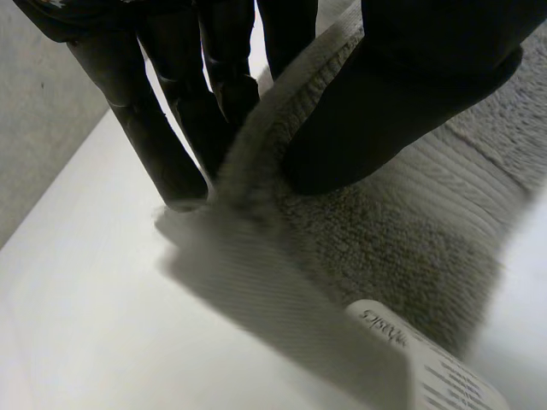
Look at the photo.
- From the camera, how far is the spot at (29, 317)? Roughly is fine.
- 0.40 meters.
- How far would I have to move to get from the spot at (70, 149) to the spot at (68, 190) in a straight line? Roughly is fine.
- 0.11 meters.
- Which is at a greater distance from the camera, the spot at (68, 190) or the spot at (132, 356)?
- The spot at (68, 190).
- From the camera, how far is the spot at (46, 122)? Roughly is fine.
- 0.57 meters.
